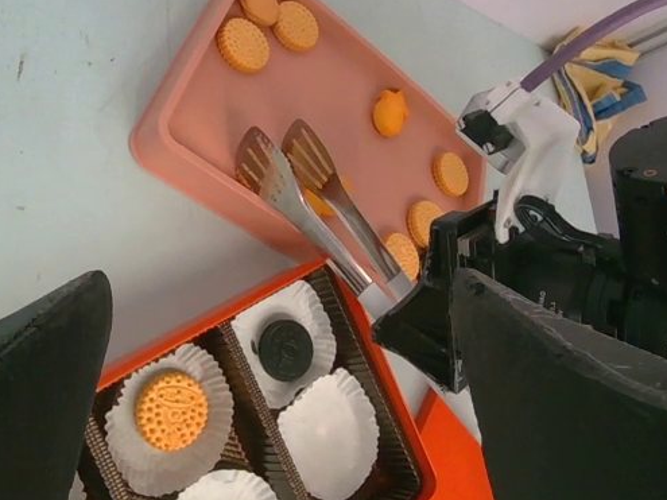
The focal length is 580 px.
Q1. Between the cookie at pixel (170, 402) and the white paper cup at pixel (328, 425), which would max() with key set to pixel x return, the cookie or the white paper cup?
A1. The white paper cup

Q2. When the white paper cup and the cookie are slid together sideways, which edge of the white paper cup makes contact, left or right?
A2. Left

